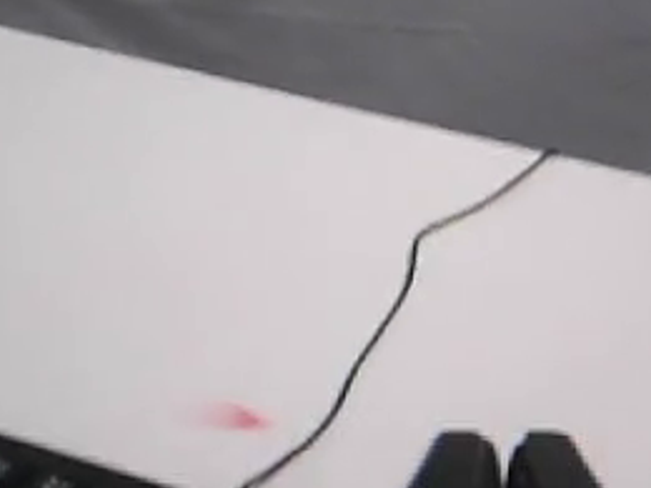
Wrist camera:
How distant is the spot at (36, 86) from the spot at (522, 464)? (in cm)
About 70.8 centimetres.
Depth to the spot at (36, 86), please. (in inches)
About 30.7 inches.
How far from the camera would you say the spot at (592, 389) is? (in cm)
About 54.6 centimetres.
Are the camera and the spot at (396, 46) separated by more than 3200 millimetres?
No.
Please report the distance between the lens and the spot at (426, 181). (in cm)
About 70.4 centimetres.
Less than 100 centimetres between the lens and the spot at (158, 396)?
Yes.
